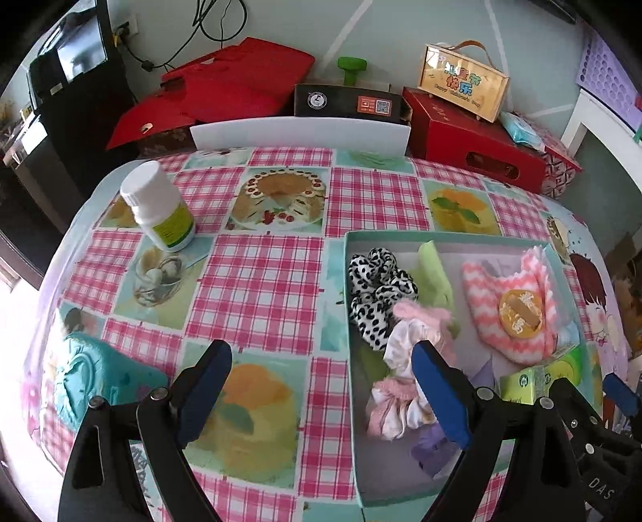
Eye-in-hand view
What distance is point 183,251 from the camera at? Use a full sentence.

The camera sees point 183,251 at a depth of 25.5 cm.

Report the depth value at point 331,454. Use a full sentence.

Looking through the camera, point 331,454 is about 15.5 cm away.

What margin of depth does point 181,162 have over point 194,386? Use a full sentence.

The depth of point 181,162 minus the depth of point 194,386 comes out to 26.7 cm.

